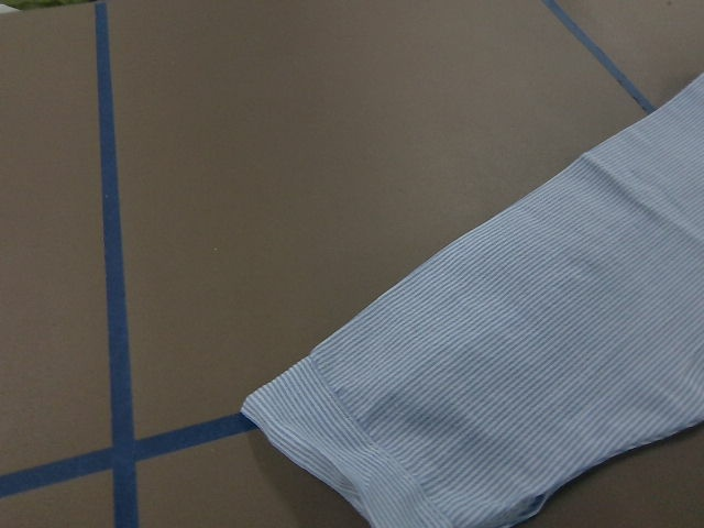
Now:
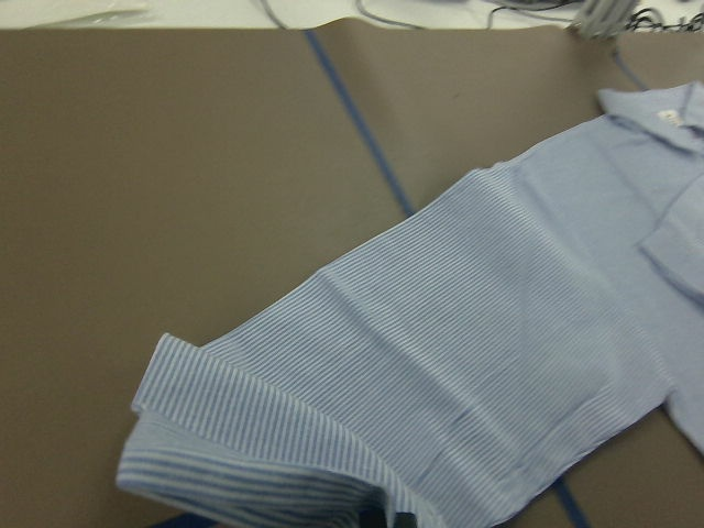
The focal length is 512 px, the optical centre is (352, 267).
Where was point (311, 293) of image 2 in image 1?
[579, 175]
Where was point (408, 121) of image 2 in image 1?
[631, 28]
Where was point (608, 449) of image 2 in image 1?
out of view
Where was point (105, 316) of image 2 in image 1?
[410, 193]
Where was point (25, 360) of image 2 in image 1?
[360, 224]
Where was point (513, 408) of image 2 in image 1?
out of view
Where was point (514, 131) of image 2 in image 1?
out of view
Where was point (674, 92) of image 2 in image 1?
out of view
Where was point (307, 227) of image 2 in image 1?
[559, 122]
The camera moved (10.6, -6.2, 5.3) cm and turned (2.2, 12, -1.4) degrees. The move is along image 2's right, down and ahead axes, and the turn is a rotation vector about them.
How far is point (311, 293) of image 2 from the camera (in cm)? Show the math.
Same point in image 1: (579, 175)
Lens distortion: small
Without the rotation = (579, 175) rotated by (-2.2, -12, 1.4) degrees = (461, 205)
Shift in x = 461 - 311 = 150 px
Pixels from centre = 461 - 352 = 109 px
Depth = (focal length × move right - pixels from centre × move ahead) / shift = (512 × 10.6 - 109 × 5.3) / 150 = (5427.2 - 577.7) / 150 = 4849.5 / 150 = 32.3 cm
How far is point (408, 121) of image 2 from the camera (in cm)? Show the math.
Same point in image 1: (631, 28)
Lens distortion: small
Without the rotation = (631, 28) rotated by (-2.2, -12, 1.4) degrees = (506, 75)
Shift in x = 506 - 408 = 98 px
Pixels from centre = 506 - 352 = 154 px
Depth = (focal length × move right - pixels from centre × move ahead) / shift = (512 × 10.6 - 154 × 5.3) / 98 = (5427.2 - 816.2) / 98 = 4611 / 98 = 47.1 cm
